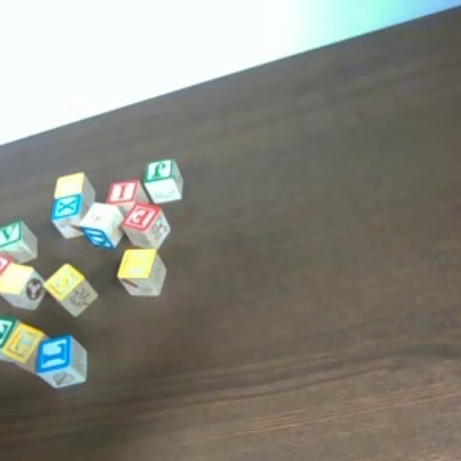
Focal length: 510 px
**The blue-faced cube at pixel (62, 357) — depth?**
41.7 centimeters

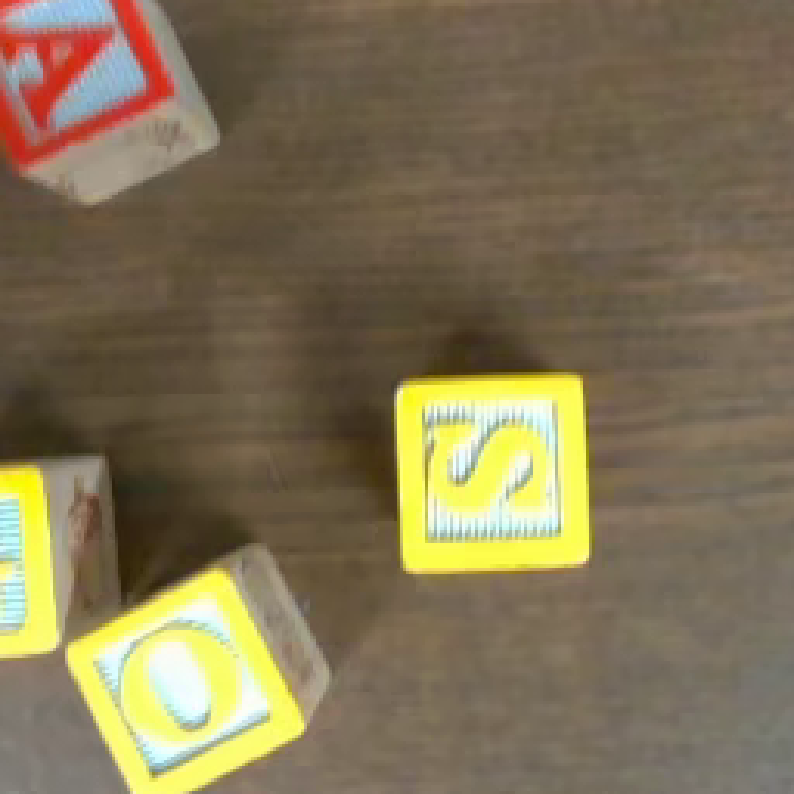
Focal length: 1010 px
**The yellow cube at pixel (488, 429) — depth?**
16.5 centimeters

